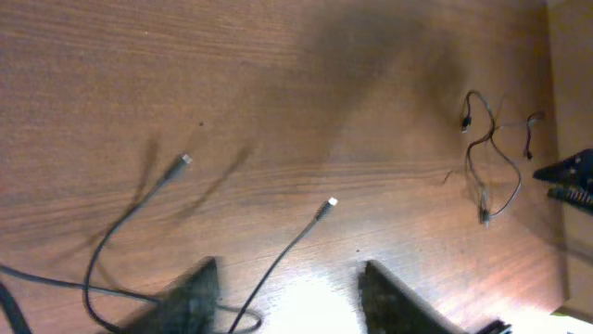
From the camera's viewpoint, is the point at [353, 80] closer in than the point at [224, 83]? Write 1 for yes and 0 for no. 0
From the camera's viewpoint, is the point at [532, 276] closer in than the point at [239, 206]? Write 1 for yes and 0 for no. 0
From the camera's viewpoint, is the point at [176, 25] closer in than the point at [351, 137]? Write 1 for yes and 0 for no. 1
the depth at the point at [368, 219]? Roughly 446 mm.
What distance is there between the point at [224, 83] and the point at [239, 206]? Roughly 141 mm.
